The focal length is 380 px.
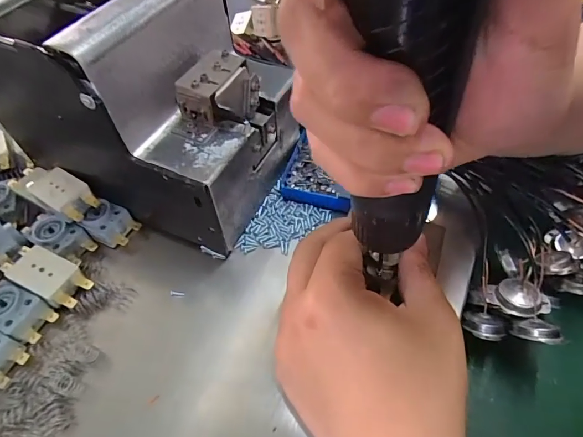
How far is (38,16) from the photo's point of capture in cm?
24.9

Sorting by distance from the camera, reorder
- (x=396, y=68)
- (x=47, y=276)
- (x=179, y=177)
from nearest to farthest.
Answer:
(x=396, y=68) → (x=179, y=177) → (x=47, y=276)

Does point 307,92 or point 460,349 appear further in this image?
point 460,349

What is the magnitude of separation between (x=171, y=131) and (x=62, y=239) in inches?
4.52

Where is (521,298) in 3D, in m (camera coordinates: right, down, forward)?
(0.139, 0.048, 0.231)

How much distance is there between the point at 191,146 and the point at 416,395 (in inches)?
7.00

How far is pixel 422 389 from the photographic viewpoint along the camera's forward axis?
0.16 m

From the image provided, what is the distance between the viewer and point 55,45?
0.598 feet

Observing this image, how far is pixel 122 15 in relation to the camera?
19.7cm

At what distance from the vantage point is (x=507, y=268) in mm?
261

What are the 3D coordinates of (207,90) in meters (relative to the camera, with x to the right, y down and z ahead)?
(-0.050, -0.076, 0.225)

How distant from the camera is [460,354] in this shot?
6.58 inches

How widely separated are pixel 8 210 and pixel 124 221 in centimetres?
9.0

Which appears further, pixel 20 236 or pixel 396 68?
pixel 20 236

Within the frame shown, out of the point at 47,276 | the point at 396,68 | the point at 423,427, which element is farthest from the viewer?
the point at 47,276

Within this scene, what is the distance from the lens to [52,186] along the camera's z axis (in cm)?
27.2

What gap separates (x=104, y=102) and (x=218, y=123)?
66 millimetres

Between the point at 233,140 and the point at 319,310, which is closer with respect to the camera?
the point at 319,310

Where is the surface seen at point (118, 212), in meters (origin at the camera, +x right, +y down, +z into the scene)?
(-0.129, -0.005, 0.284)

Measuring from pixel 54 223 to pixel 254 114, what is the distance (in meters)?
0.17

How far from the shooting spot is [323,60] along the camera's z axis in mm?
100

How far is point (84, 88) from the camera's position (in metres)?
0.19

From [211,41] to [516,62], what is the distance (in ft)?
0.68
